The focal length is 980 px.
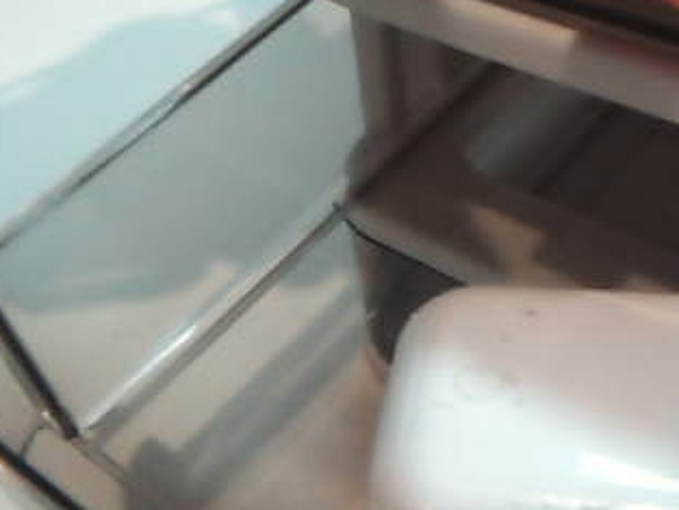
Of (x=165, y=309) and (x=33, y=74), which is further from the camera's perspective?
(x=33, y=74)

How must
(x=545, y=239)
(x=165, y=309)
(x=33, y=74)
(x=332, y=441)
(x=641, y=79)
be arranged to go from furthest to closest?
1. (x=33, y=74)
2. (x=165, y=309)
3. (x=332, y=441)
4. (x=545, y=239)
5. (x=641, y=79)

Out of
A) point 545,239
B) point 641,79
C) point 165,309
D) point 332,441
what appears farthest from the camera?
point 165,309

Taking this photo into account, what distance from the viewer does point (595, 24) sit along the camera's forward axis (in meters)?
0.127

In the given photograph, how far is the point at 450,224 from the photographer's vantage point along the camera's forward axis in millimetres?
179

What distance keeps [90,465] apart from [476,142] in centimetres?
11.3

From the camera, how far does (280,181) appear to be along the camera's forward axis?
11.05 inches

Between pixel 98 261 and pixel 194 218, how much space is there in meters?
0.029

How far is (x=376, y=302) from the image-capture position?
0.721 feet

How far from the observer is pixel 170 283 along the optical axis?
10.18 inches

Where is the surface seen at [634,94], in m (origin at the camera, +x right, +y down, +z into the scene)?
(0.037, -0.020, 0.126)

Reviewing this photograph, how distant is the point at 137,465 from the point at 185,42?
0.164m

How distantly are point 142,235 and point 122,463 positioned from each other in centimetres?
7.4

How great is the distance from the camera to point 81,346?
24.7 cm

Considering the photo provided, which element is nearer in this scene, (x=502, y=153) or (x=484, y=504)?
(x=484, y=504)

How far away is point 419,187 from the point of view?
18.4cm

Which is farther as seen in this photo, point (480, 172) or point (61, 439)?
point (61, 439)

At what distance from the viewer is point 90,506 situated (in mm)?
213

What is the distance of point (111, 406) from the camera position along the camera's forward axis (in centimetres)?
23.3

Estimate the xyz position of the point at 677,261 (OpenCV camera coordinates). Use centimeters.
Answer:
(5.6, 0.1, 16.5)

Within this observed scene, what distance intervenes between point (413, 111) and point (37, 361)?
0.397 feet

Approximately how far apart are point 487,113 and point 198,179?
0.118m

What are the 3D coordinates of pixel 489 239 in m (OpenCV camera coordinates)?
(0.026, -0.003, 0.175)
